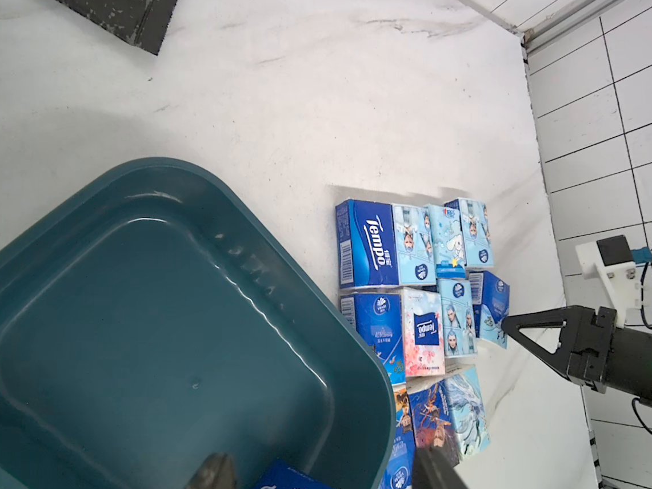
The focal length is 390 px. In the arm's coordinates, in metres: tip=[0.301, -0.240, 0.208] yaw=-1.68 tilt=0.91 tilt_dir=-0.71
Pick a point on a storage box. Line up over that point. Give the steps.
Storage box: pixel (127, 319)
Going straight down, the gripper lands at: (141, 395)
Gap right in the image ~ -0.013 m
Gap up in the image ~ 0.044 m
Image right, in the arm's axes = (cos(yaw), sin(yaw)) = (cos(-1.68), sin(-1.68)) = (-0.109, -0.994)
Image up, in the arm's axes = (-sin(yaw), cos(yaw)) = (0.994, -0.109)
Move = gap right * image right + gap up * image up = -0.013 * (-0.109, -0.994) + 0.044 * (0.994, -0.109) = (0.045, 0.008) m
Goal = tip + move = (0.301, -0.240) + (0.045, 0.008) = (0.346, -0.232) m
Length of the move = sqrt(0.045**2 + 0.008**2) = 0.046 m
Lined up to begin with (within 0.02 m)? 0.046 >= 0.02, so no
